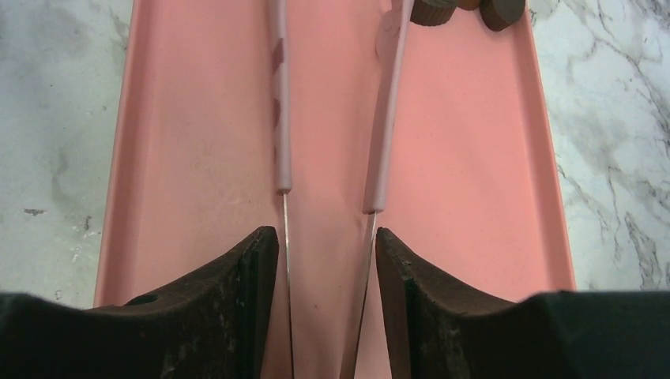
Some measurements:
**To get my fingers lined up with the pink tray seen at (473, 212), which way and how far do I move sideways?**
Right: 79 millimetres

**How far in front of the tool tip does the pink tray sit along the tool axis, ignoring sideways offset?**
28 millimetres

